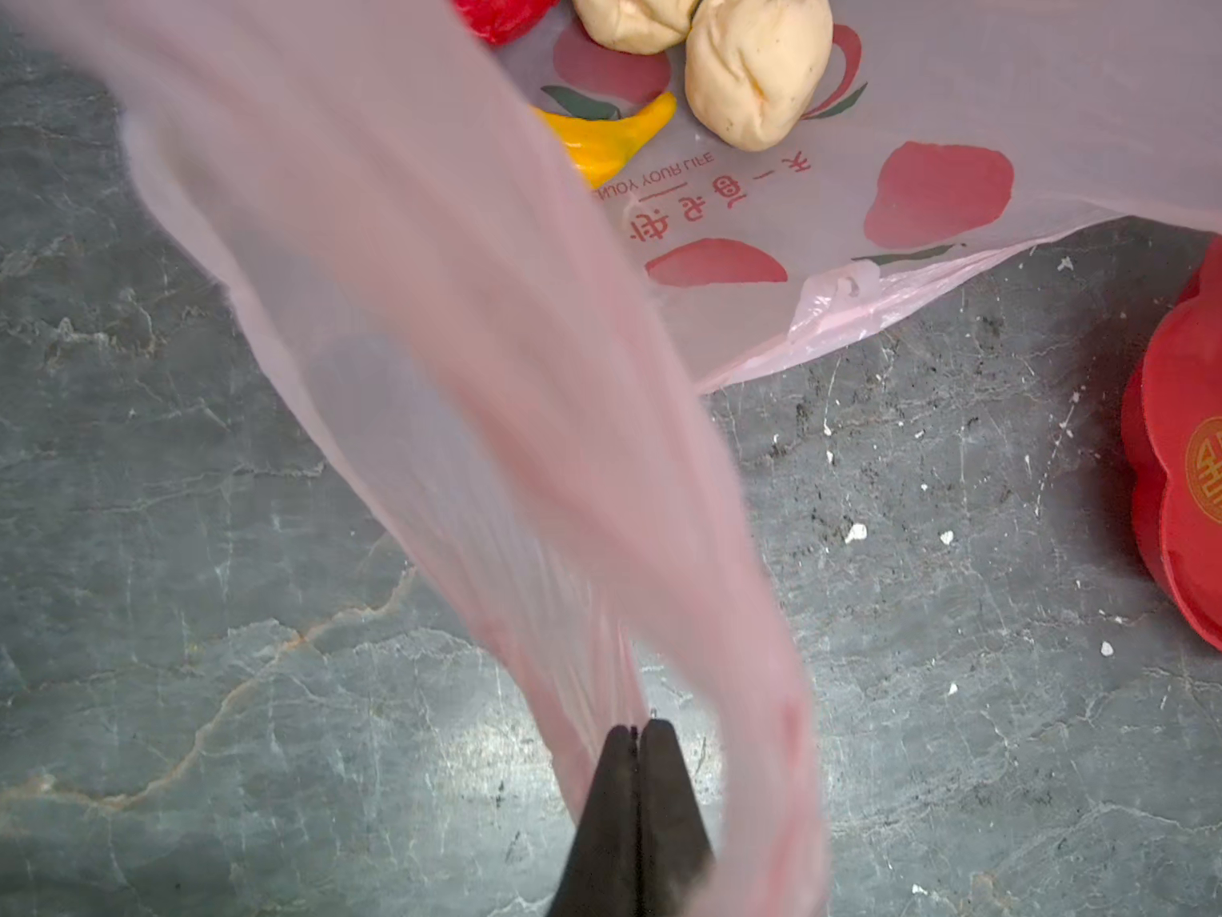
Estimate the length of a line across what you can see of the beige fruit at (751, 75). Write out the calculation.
Physical size ≈ 5.9 cm
Endpoints: (685, 75), (821, 75)
Apparent size = 821 − 685 = 136 px
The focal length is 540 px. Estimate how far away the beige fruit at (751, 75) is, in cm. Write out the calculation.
Distance = focal length × physical size ÷ apparent size = 540 × 5.9 ÷ 136 = 23.4 cm
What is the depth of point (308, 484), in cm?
23.0
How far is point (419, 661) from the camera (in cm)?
23.2
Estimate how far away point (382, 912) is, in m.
0.222
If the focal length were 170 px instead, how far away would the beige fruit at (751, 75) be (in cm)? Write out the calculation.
Distance = focal length × physical size ÷ apparent size = 170 × 5.9 ÷ 136 = 7.4 cm
